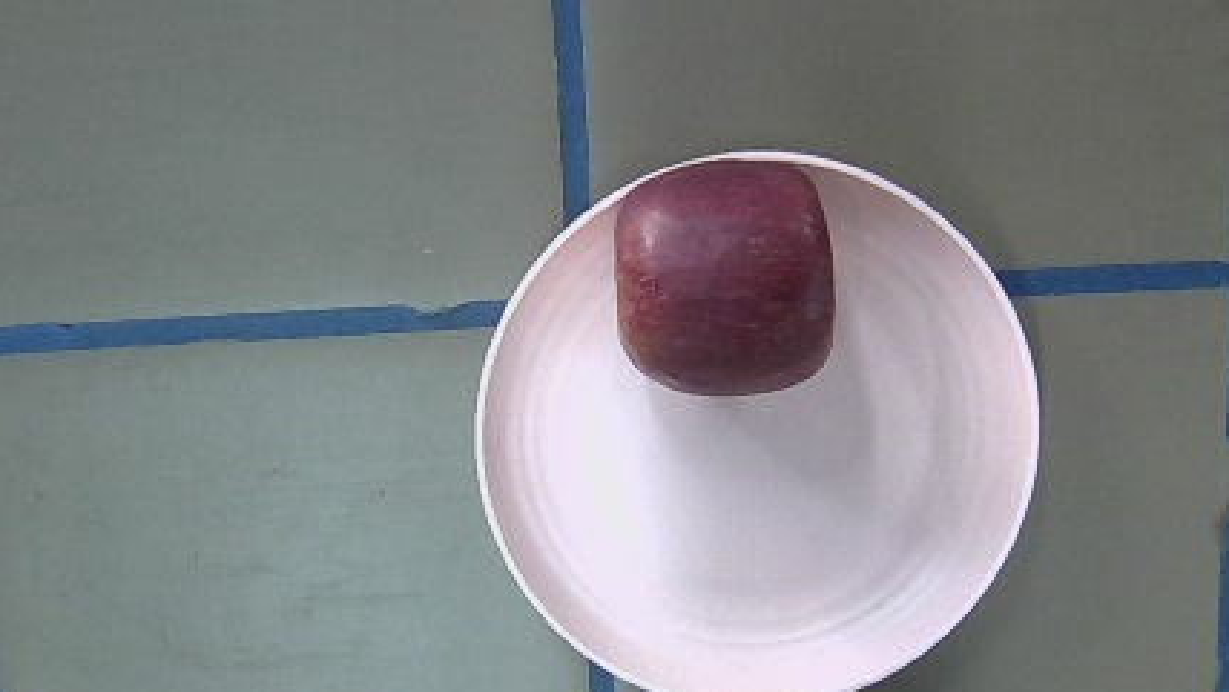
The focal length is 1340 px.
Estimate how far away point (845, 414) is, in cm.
48.9
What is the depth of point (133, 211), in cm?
48.0
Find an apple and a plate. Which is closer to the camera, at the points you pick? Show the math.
Apple: at (725, 277), depth ≈ 40.3 cm
Plate: at (745, 549), depth ≈ 49.8 cm
Compare the depths: 40.3 < 49.8
Answer: apple
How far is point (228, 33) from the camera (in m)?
0.468
